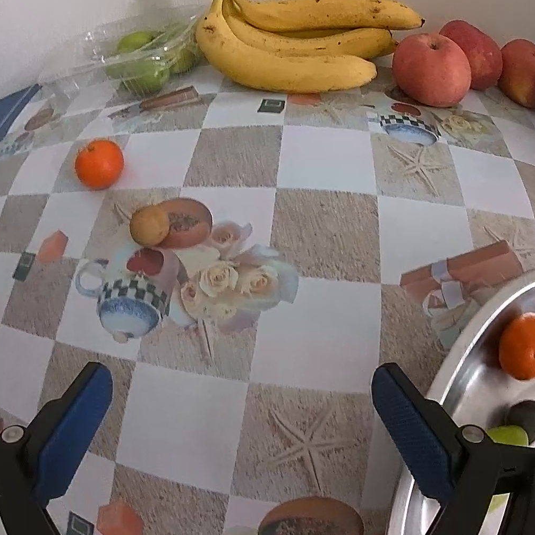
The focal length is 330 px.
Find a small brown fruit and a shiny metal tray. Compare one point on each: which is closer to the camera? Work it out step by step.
Small brown fruit: at (151, 222), depth ≈ 19.2 cm
Shiny metal tray: at (481, 380), depth ≈ 13.4 cm
Comparison: 13.4 < 19.2
Answer: shiny metal tray
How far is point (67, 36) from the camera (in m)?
0.333
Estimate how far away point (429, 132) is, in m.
0.210
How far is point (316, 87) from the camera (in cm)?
23.4
